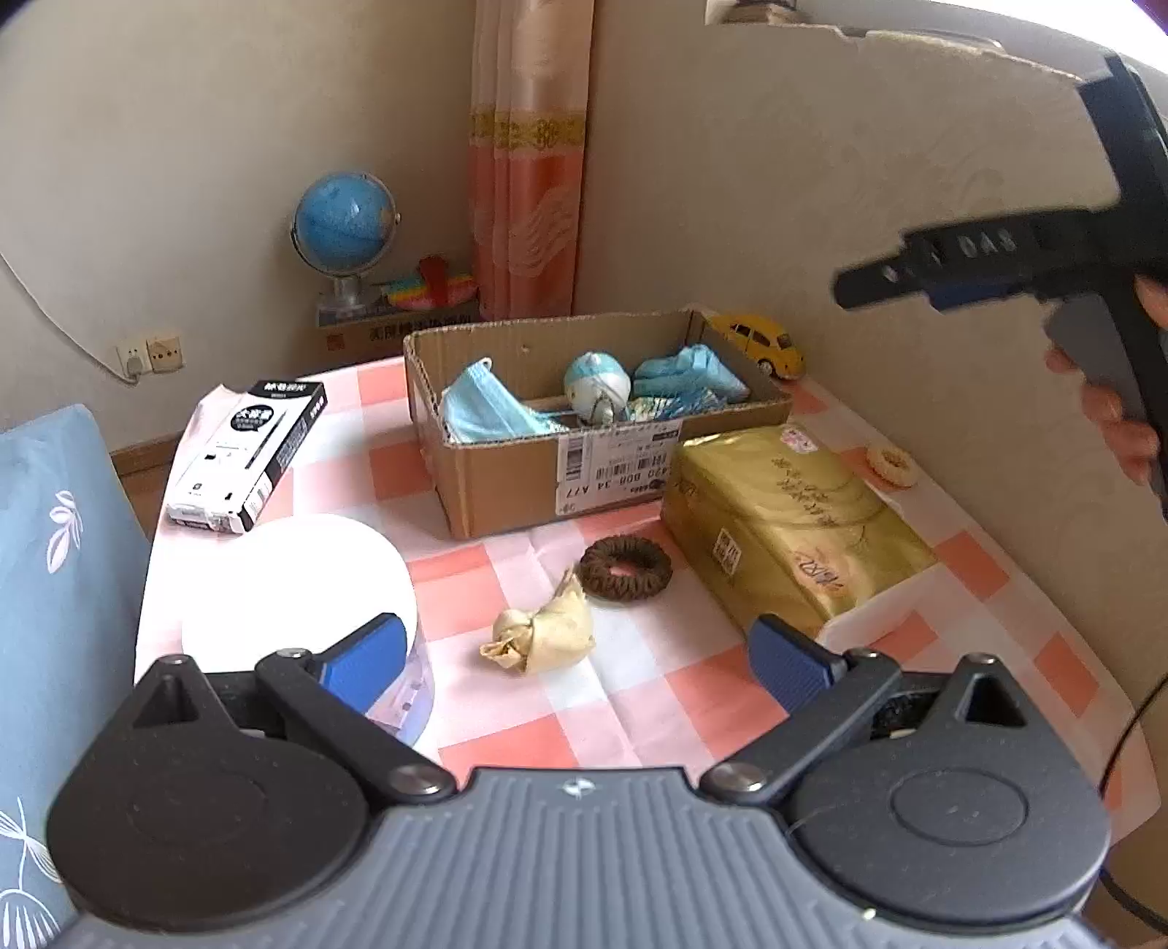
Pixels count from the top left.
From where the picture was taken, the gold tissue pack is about 0.25 m away.
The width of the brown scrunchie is 0.05 m.
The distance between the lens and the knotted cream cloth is 0.23 m.
